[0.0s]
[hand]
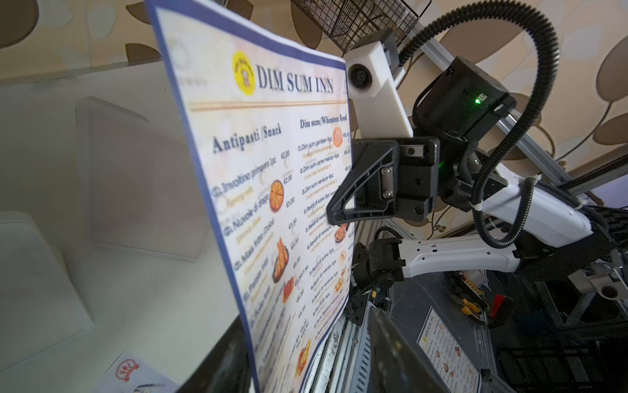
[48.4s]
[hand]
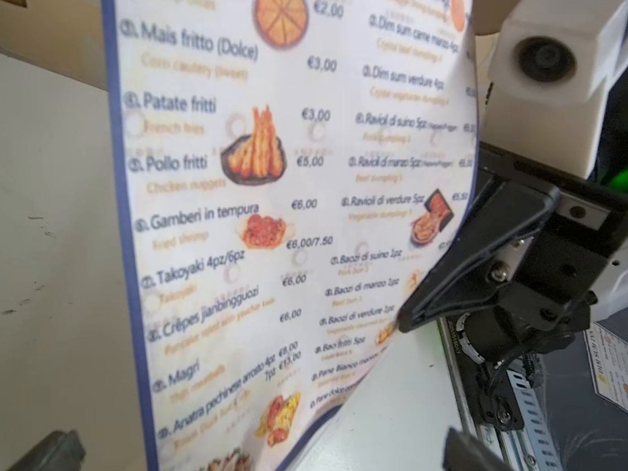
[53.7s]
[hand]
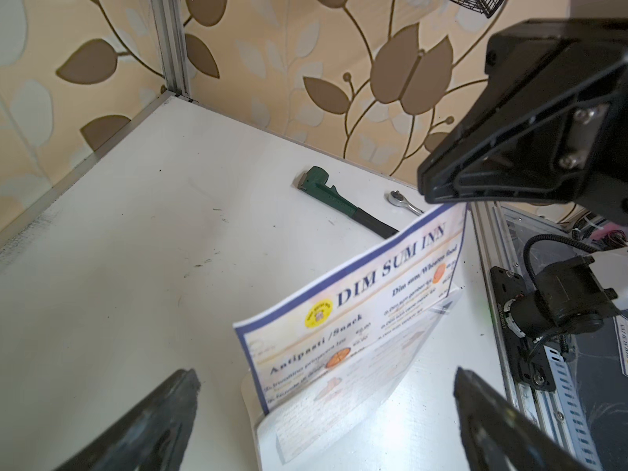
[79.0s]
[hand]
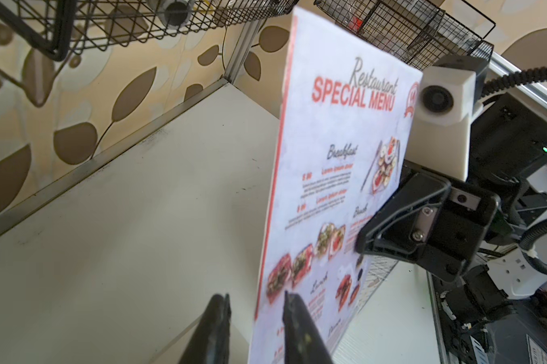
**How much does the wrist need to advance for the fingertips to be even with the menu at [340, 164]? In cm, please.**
About 4.3 cm along the axis.

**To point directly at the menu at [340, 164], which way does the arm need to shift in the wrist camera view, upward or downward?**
That's a move up.

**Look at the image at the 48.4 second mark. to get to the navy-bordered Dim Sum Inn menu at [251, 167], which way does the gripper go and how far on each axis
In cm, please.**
Travel 0.3 cm to the left, 5.7 cm up and 4.4 cm forward.

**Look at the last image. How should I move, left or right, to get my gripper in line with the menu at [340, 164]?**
That's right.

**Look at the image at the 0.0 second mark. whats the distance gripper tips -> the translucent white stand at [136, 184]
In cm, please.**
30.2 cm, roughly.

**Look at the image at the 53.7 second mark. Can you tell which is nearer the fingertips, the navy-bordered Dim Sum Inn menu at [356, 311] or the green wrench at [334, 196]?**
Looks like the navy-bordered Dim Sum Inn menu.

